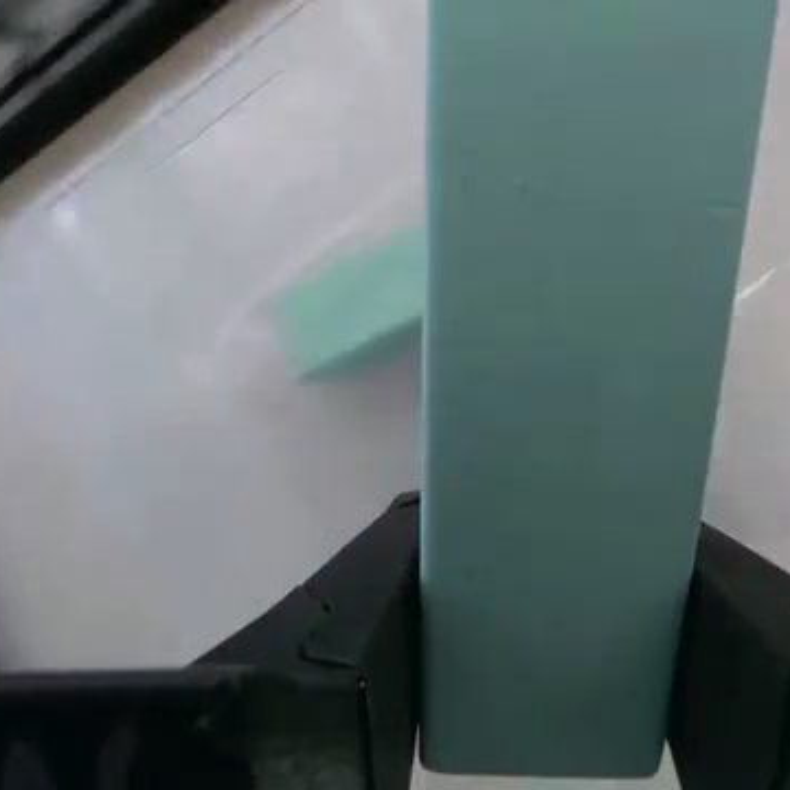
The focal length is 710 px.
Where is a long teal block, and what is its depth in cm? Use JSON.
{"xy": [582, 330], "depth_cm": 7.1}
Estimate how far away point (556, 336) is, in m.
0.072
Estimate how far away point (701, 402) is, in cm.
7.3
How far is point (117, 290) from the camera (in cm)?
26.8
